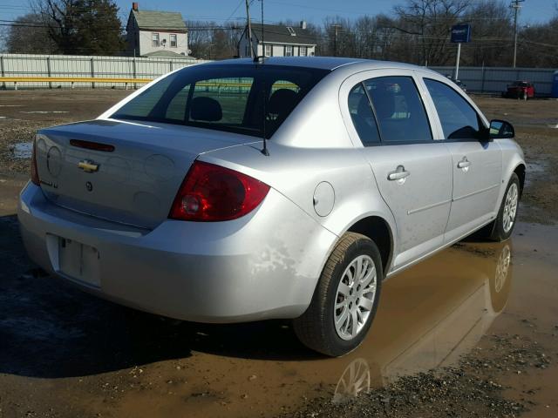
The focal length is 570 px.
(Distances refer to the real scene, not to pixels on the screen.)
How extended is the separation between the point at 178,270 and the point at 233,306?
0.32m

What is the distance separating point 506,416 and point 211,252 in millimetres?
1654

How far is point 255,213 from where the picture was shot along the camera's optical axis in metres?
2.68

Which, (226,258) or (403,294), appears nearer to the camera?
(226,258)

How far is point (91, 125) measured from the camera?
133 inches

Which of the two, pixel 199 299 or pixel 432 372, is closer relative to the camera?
pixel 199 299

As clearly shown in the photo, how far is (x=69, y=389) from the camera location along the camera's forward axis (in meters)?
2.92

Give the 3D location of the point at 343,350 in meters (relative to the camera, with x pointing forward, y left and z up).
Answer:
(3.31, -0.38, -0.82)

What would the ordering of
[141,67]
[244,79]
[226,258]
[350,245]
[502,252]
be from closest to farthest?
[226,258] < [350,245] < [244,79] < [502,252] < [141,67]

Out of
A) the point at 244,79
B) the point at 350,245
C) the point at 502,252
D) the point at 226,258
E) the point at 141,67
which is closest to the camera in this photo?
the point at 226,258

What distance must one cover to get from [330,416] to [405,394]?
1.53 feet

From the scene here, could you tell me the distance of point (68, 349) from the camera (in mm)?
3338

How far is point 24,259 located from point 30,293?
0.76 m

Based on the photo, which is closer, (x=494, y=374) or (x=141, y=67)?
(x=494, y=374)

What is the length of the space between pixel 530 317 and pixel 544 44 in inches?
3189

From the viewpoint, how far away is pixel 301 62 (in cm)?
383

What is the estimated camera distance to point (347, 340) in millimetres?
3332

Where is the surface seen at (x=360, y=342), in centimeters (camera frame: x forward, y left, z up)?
(346, -50, -81)

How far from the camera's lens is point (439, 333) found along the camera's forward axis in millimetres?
3750

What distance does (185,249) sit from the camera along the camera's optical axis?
104 inches

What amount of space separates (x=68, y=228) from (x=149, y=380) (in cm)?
91

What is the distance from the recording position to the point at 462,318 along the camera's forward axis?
13.2 feet

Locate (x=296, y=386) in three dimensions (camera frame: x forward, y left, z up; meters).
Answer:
(3.04, -0.09, -0.95)
